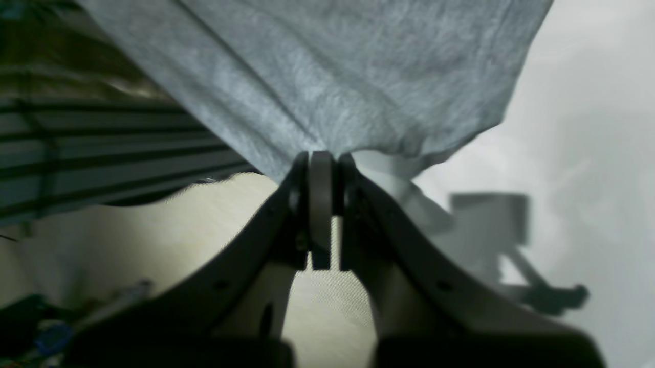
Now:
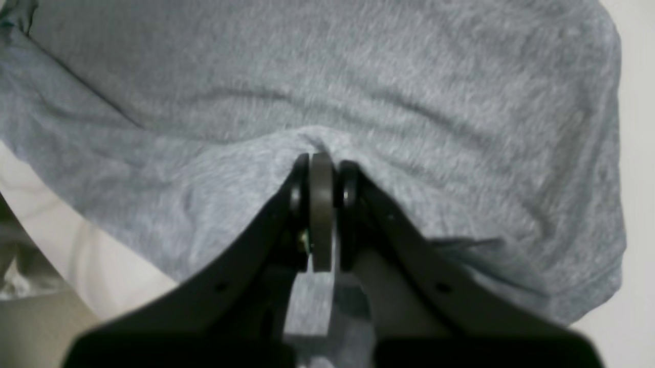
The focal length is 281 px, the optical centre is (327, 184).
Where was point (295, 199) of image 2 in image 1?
on the gripper
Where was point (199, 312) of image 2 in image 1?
on the gripper
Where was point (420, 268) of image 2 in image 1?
on the gripper
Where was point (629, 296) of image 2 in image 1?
out of view
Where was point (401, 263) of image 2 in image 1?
on the gripper
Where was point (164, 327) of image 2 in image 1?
on the gripper
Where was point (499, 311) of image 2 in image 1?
on the gripper
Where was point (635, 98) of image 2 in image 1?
out of view
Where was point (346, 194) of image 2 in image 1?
on the gripper
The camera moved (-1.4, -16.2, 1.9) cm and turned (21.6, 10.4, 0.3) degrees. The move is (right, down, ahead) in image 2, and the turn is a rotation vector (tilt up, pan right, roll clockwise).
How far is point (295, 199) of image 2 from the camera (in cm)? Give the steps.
In image 1: it moves with the camera, so can't triangulate
Depth by eye ≈ 9.0 cm
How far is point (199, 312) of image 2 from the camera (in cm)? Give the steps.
In image 1: it moves with the camera, so can't triangulate
Depth by eye ≈ 5.1 cm
